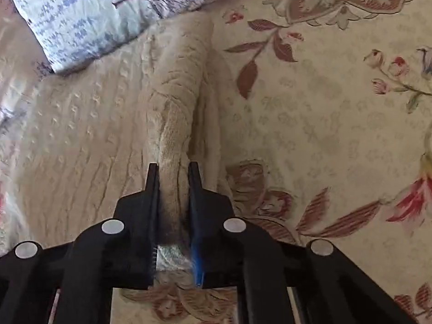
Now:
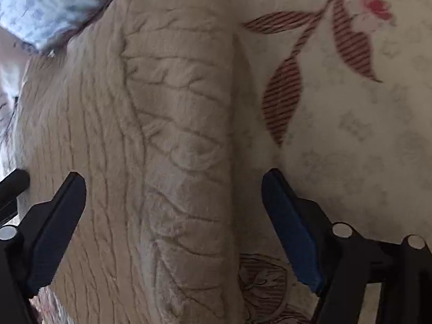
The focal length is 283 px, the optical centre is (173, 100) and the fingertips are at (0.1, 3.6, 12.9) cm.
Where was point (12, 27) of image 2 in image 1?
[50, 41]
